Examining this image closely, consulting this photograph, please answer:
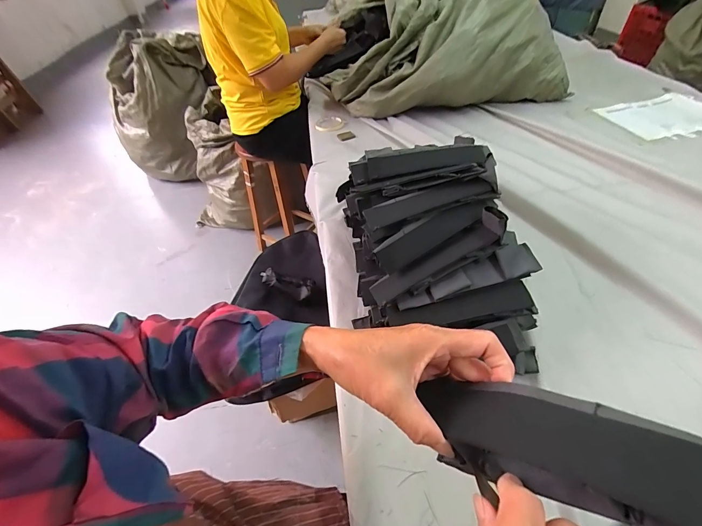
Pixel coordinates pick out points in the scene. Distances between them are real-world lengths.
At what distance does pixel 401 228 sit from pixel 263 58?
83.6 cm

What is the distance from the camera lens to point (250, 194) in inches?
64.21

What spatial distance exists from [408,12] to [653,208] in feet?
2.71

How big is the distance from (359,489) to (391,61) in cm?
104.0

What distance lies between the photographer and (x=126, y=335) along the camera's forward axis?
0.29m

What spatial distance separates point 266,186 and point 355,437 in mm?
1383

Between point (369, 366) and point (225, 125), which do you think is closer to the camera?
point (369, 366)

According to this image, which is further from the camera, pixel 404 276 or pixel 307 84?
pixel 307 84

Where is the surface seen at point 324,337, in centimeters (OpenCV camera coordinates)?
(-2.1, 5.8, 25.6)

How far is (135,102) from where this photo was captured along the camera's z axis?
191.2 centimetres

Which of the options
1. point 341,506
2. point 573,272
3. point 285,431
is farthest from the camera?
point 285,431

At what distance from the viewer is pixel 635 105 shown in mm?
1022

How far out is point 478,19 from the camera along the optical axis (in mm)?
949

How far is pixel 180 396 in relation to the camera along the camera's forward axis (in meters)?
0.30

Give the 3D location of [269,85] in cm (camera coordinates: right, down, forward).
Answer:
(-26.8, -58.6, 108.2)

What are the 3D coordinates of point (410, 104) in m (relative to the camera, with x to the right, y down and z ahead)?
(0.184, -0.490, 1.016)

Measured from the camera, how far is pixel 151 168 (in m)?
2.25

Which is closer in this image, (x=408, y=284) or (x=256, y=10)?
(x=408, y=284)

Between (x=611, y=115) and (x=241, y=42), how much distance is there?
1161 mm

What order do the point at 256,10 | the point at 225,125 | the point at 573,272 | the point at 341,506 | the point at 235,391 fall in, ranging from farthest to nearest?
the point at 225,125, the point at 256,10, the point at 573,272, the point at 341,506, the point at 235,391

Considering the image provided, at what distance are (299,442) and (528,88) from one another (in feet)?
4.53

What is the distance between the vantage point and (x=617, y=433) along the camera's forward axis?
16.9cm

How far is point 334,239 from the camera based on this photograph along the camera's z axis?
667 mm
